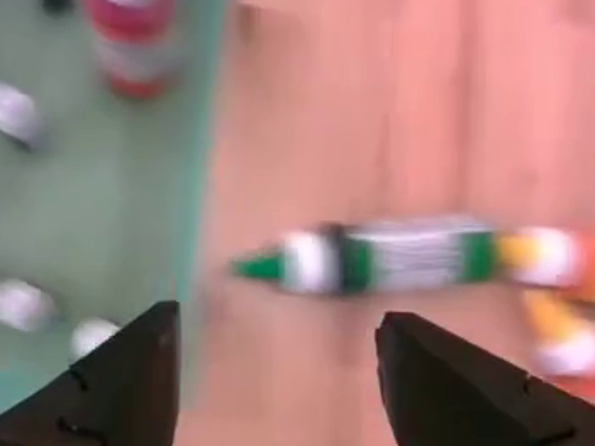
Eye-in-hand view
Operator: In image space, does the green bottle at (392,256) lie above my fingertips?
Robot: Yes.
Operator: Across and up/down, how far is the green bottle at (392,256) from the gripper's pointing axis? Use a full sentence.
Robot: The in-plane displacement from the gripper axis to the green bottle at (392,256) amounts to 5.7 centimetres to the right and 3.6 centimetres down.
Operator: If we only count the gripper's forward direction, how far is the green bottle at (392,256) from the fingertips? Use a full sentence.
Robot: The gripper's remaining advance to be level with the green bottle at (392,256) is 12.3 centimetres.
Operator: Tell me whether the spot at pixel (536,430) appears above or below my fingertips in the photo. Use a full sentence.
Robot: The spot at pixel (536,430) appears below the fingertips in the photo.
